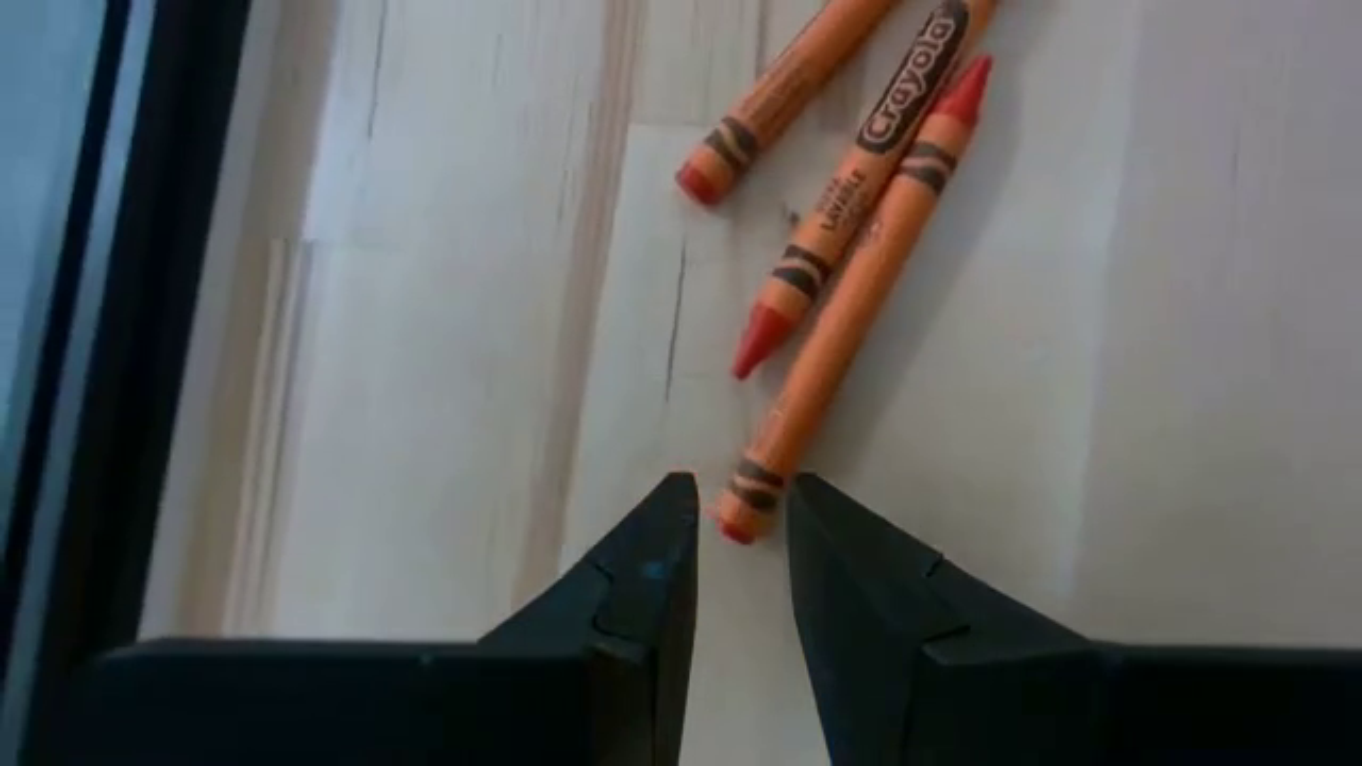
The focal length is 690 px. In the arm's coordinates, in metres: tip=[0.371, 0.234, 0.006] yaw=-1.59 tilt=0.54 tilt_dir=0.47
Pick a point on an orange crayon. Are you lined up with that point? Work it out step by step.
Orange crayon: pixel (758, 118)
Where the gripper would land: (755, 506)
Gap right in the image ≈ 0.002 m
Gap up in the image ≈ 0.067 m
Image right, in the arm's axes = (cos(yaw), sin(yaw)) = (cos(-1.59), sin(-1.59)) = (-0.019, -1.000)
Image up, in the arm's axes = (-sin(yaw), cos(yaw)) = (1.000, -0.019)
Move = gap right · image right + gap up · image up = 0.002 · (-0.019, -1.000) + 0.067 · (1.000, -0.019) = (0.067, -0.003) m
Target = tip + move = (0.371, 0.234) + (0.067, -0.003) = (0.438, 0.231) m
Length of the move = √(0.067² + (-0.003)²) = 0.067 m
Lined up (within 0.02 m)? 0.067 ≥ 0.02, so no
